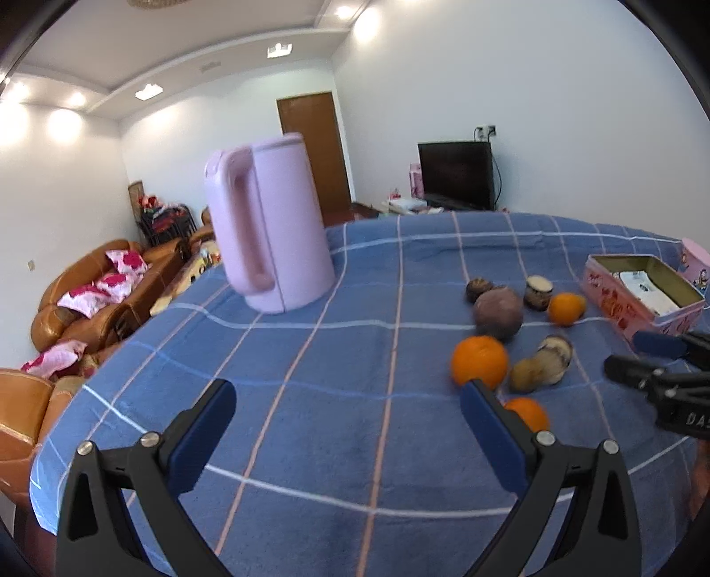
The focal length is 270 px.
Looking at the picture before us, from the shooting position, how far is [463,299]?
29.8 cm

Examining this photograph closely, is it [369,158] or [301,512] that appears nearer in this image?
[301,512]

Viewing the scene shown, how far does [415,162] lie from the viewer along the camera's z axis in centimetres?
226.1

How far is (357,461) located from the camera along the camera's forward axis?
0.154 metres

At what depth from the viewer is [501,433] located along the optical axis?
0.068 m

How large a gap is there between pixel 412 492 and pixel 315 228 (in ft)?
1.015

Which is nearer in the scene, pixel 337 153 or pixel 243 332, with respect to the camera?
pixel 243 332

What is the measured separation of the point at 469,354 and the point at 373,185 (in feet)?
11.741

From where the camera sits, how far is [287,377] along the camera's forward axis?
0.761 ft

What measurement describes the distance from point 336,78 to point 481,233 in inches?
177.00

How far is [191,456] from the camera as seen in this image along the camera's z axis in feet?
0.208

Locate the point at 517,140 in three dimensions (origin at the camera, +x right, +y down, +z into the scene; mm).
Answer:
(977, -935, 1125)

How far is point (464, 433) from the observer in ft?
0.516

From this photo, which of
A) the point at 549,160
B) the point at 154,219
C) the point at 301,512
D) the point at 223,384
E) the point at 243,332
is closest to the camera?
the point at 223,384

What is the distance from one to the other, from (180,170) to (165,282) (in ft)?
7.243

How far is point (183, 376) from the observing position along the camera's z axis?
242mm

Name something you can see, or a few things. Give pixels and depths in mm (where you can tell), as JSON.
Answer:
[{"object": "tall pink kettle", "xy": [266, 222], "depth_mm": 291}, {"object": "pink cup", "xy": [695, 258]}, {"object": "round purple root", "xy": [497, 311], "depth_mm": 210}, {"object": "pink open tin", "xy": [644, 295]}, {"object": "TV", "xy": [457, 173], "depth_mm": 1567}, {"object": "blue checked cloth", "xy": [337, 364], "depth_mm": 239}]

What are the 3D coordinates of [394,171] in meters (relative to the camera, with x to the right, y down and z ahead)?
(0.518, -1.457, 2.708)
